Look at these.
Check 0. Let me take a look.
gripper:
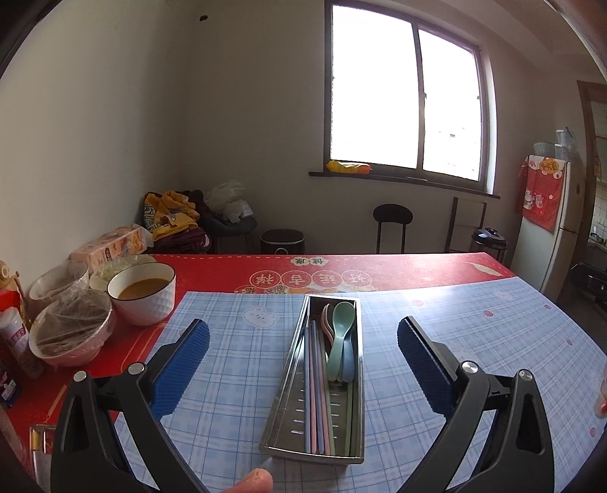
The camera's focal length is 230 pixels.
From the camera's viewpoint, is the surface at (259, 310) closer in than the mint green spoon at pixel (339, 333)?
No.
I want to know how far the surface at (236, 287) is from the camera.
Approximately 50.1 cm.
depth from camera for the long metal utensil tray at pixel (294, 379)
28.3 cm.
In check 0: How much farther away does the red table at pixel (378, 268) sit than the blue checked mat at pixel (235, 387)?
Just about 34.5 cm.
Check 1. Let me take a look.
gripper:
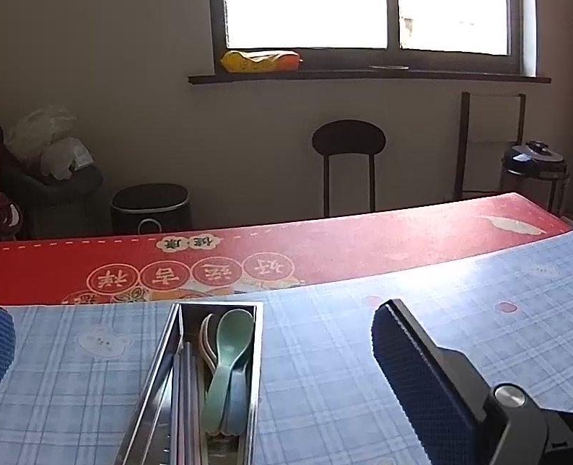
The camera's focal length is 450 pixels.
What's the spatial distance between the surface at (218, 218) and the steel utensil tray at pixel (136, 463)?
It's about 121.8 cm.
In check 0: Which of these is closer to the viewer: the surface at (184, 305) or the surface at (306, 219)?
I'd say the surface at (184, 305).
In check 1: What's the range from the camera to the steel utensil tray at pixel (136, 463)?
The steel utensil tray at pixel (136, 463) sits about 30.2 cm away.
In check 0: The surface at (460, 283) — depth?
Estimated at 52.0 cm.
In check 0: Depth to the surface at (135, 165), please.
Around 76.0 cm.
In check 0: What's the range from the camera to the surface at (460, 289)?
Its depth is about 49.0 cm.
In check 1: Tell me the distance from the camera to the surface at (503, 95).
Roughly 165.1 cm from the viewpoint.
